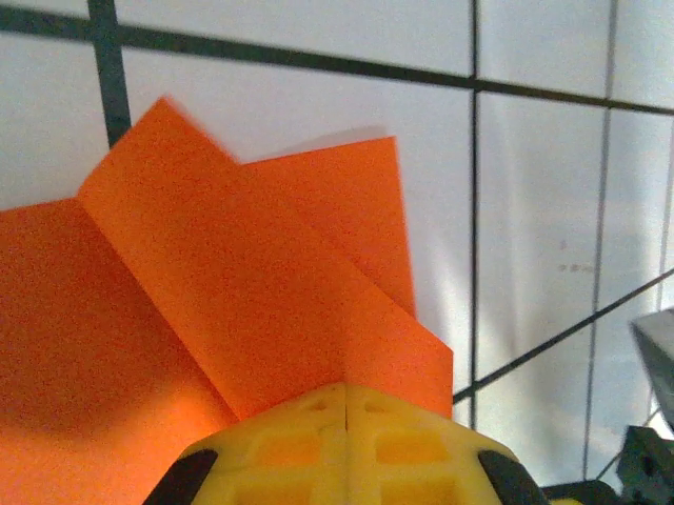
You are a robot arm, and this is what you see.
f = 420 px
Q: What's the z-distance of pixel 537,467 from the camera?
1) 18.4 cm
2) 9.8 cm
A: 1)
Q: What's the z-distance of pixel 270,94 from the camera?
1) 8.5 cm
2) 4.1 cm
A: 1)
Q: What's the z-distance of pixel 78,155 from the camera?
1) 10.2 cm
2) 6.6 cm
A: 2)
